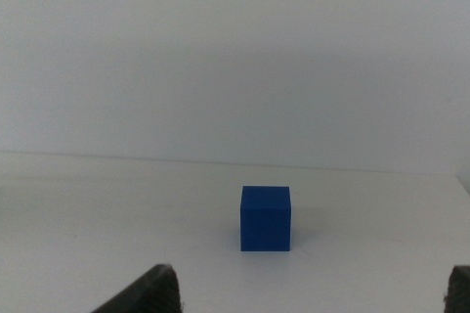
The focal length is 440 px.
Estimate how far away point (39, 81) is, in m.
0.64
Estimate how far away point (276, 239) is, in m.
0.45
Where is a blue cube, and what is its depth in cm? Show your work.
Position in the image: (265, 205)
Edge pixels: (265, 187), (265, 250)
Span in pixels = 250 − 187 = 63 px
Actual span ≈ 6.6 cm
Distance = focal length × actual span / span in pixels = 440 × 6.6 / 63 = 46.1 cm
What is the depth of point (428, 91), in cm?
61.0
